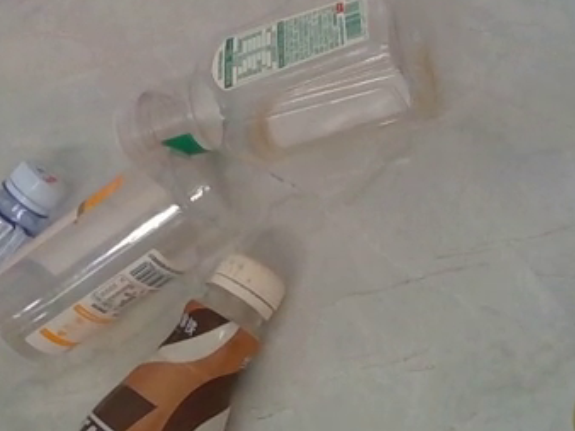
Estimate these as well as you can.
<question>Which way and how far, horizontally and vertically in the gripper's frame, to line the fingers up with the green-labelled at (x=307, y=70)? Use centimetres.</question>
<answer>Right: 3.1cm, down: 2.8cm.</answer>
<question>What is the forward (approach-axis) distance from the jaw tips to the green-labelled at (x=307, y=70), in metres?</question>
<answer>0.208m.</answer>
